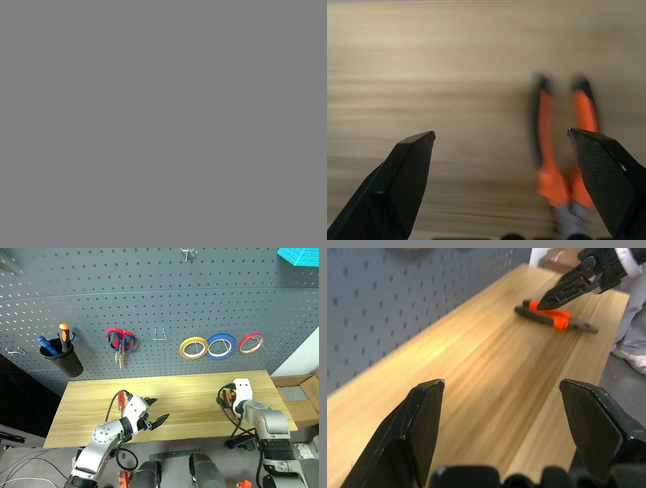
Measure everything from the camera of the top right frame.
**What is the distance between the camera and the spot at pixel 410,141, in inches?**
I'd say 3.2 inches.

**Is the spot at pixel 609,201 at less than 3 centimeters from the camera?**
no

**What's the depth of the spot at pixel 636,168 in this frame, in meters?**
Maybe 0.065 meters.

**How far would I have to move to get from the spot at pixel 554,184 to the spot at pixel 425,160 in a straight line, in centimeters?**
Approximately 11.5 centimeters.

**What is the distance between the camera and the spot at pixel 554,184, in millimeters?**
I'd estimate 160 millimeters.

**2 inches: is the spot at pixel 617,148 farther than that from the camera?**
yes

